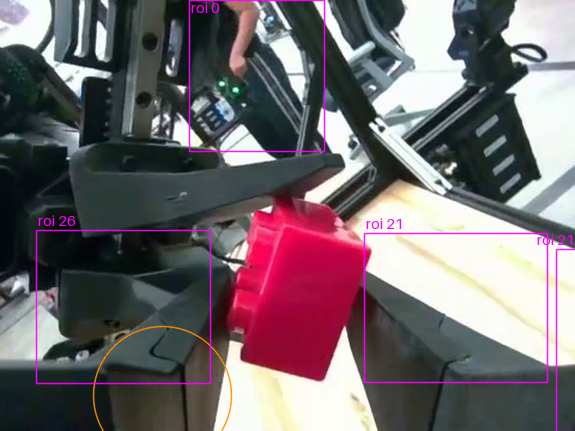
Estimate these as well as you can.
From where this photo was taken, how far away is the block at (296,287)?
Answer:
approximately 3.2 inches
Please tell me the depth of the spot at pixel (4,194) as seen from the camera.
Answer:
approximately 5.0 inches
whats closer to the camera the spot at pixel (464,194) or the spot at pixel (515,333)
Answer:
the spot at pixel (515,333)
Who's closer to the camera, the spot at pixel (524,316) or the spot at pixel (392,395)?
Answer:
the spot at pixel (392,395)
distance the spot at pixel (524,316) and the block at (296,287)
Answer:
approximately 15.1 inches
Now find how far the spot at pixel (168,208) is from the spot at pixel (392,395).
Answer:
approximately 2.9 inches
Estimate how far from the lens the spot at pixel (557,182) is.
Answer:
approximately 68.6 inches
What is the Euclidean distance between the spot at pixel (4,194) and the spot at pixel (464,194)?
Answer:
approximately 21.7 inches
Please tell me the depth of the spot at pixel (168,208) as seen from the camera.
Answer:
approximately 4.3 inches
